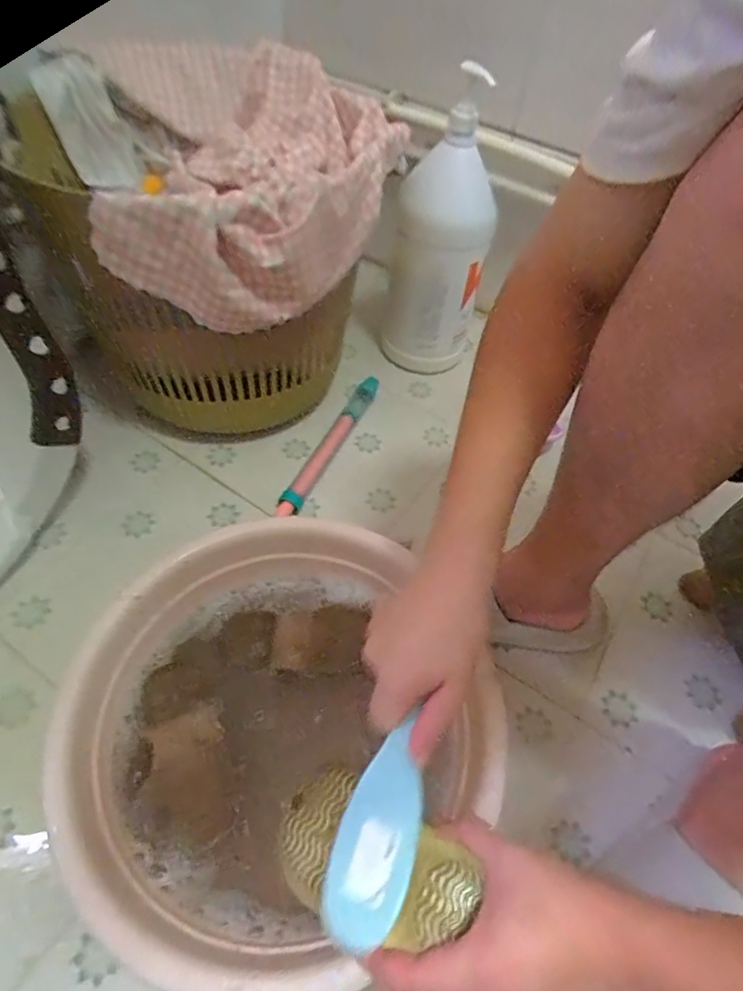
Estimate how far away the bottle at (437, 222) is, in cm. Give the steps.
Endpoints: (459, 104), (419, 373)
Actual span ≈ 40.2 cm
Apparent span = sqrt((459 - 419)^2 + (373 - 104)^2) = 272 px
Focal length ≈ 530 px
Depth = focal length * actual span / apparent span = 530 * 40.2 / 272 = 78.3 cm
